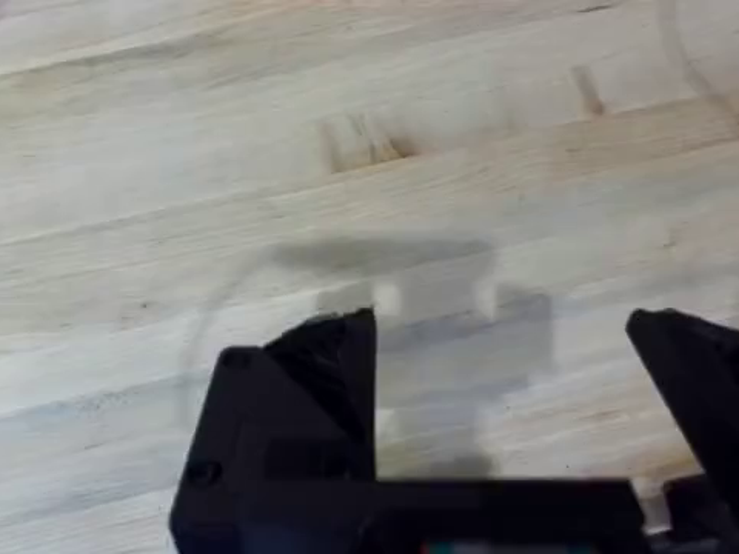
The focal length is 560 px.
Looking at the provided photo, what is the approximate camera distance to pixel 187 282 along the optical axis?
0.474 m

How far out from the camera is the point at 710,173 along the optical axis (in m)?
0.479

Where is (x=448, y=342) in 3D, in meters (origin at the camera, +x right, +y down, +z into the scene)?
(0.068, 0.056, 0.476)

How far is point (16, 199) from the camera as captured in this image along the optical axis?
1.551 ft

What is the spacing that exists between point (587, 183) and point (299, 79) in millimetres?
260

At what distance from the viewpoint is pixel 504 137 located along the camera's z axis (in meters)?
0.477

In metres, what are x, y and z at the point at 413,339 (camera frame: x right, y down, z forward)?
(0.037, 0.053, 0.476)

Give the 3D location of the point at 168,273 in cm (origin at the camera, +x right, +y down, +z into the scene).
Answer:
(-16.9, -0.3, 47.4)

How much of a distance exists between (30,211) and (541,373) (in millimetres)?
452

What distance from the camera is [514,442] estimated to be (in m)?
0.476

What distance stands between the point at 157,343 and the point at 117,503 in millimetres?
138

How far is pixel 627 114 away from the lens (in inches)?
18.85

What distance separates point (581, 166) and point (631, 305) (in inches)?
4.97

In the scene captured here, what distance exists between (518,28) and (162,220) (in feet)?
1.124

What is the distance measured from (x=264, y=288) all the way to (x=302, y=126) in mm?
140

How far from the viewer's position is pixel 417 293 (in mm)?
476

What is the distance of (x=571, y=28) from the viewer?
479mm

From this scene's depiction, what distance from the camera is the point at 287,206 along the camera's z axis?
1.559ft
